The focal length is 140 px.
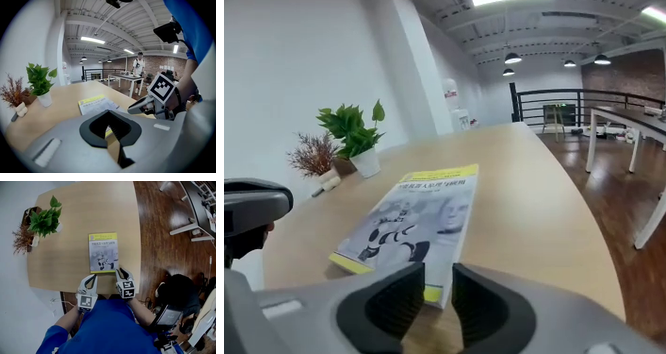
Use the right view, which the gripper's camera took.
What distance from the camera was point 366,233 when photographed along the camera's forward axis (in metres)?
0.185

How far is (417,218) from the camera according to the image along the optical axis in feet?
0.631

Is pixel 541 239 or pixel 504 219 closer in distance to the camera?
pixel 541 239

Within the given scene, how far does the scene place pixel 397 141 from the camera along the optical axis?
50.64 inches

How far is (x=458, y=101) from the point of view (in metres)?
2.039

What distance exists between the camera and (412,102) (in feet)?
4.428

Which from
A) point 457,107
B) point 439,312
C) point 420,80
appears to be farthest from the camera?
point 457,107

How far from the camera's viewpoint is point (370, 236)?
0.583 feet

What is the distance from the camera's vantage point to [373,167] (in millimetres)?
512

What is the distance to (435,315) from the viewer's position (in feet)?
0.289

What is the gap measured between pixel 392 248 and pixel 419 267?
78 mm

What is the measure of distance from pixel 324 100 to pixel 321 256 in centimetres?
95.9

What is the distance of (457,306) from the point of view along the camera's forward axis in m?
0.081

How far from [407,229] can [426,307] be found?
9.7 cm

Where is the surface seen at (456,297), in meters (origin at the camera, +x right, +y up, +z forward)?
(0.009, -0.089, 0.083)

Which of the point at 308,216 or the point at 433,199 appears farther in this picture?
the point at 308,216

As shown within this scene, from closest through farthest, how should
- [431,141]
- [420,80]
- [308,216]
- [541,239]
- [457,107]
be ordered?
[541,239]
[308,216]
[431,141]
[420,80]
[457,107]

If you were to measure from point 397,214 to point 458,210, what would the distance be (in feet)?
0.327

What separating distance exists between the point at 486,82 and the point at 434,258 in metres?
6.065

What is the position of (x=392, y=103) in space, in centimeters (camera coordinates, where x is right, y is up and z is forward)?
(-48.6, 71.4, 124.9)

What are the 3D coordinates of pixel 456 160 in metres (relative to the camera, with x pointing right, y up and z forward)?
(0.032, 0.049, 0.404)

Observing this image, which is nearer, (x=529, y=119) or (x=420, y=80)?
(x=420, y=80)

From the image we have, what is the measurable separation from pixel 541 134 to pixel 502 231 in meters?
3.607
